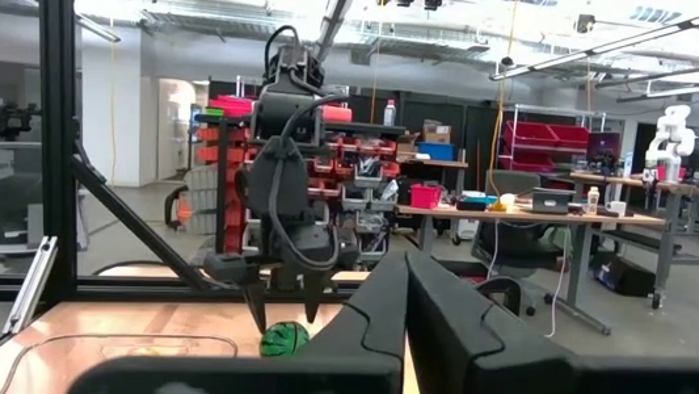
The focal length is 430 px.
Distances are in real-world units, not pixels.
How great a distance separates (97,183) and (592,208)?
3.243 metres

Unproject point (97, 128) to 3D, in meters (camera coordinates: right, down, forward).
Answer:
(-3.031, -0.831, 5.169)

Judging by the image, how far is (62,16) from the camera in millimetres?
650

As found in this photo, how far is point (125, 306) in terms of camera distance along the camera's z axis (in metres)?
0.695

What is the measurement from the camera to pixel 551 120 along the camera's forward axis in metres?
5.348

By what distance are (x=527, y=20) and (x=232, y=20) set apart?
11.192 ft

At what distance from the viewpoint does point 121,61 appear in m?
5.142

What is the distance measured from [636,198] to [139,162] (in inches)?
213.48

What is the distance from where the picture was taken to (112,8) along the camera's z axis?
16.268ft

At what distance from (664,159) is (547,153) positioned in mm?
1577

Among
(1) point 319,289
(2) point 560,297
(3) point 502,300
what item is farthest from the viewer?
(2) point 560,297

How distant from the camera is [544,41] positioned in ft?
16.394

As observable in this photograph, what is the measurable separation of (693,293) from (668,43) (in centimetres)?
296.6

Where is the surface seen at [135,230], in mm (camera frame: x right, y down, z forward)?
(-353, 55, 709)

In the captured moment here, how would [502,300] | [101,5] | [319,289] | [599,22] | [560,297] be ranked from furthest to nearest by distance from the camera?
[101,5] → [599,22] → [560,297] → [502,300] → [319,289]

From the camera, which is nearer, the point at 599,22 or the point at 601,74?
the point at 599,22

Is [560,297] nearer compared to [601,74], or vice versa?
[560,297]

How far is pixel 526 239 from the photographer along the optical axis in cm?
316.9

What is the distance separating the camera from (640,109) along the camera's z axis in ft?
17.390

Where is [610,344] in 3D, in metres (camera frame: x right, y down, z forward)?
(1.721, 0.972, 2.730)

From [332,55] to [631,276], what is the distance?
3921mm

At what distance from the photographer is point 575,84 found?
5.357m

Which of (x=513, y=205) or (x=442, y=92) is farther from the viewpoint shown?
(x=442, y=92)
